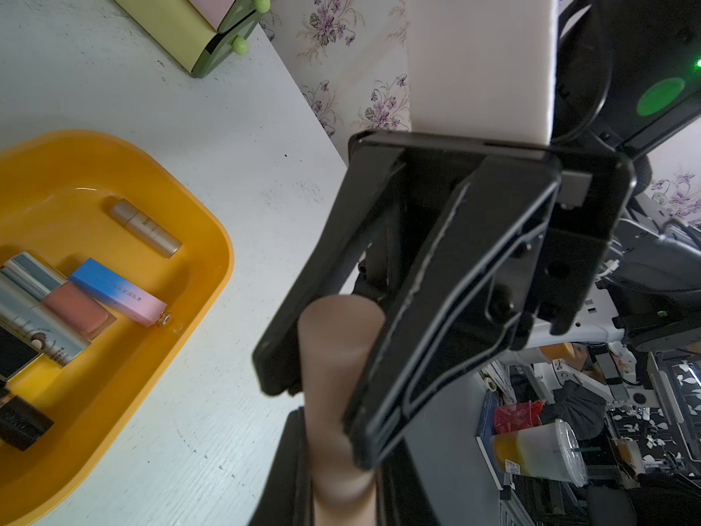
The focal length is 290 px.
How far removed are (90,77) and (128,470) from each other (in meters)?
0.367

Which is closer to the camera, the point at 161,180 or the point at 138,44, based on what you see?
the point at 161,180

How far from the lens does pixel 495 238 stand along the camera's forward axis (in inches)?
2.72

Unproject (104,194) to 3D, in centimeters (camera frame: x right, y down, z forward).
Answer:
(-23.8, -6.2, 29.6)

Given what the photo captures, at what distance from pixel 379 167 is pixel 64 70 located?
0.403m

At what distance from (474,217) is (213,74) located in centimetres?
53.2

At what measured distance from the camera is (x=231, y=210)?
404mm

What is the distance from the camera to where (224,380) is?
32.3 centimetres

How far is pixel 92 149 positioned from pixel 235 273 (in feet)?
0.568

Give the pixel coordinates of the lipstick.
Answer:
(328, 373)

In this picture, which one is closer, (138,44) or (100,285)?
(100,285)

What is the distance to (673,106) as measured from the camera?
0.114 metres

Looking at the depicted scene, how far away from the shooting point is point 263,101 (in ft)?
1.752

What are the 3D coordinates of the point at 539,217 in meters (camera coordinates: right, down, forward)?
(0.052, -0.012, 0.078)

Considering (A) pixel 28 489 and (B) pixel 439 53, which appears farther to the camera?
(A) pixel 28 489

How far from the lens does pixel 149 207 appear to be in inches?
12.34

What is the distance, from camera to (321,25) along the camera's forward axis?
63.1 centimetres

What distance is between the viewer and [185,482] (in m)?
0.269
